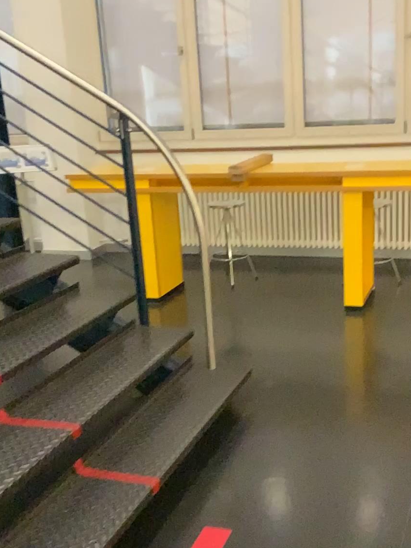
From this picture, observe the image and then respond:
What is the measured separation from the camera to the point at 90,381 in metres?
3.10

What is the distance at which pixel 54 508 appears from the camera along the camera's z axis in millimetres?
2486

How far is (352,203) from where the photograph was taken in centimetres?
469

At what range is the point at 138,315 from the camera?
379 cm

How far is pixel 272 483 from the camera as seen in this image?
9.35 feet

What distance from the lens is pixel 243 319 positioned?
4.68 metres

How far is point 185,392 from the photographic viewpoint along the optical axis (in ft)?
11.0

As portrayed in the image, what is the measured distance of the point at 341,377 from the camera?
3.78m

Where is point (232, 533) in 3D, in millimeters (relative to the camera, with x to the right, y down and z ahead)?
(91, 870, 2554)

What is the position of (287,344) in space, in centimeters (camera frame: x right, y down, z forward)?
(45, 40, 424)

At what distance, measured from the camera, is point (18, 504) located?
248 cm
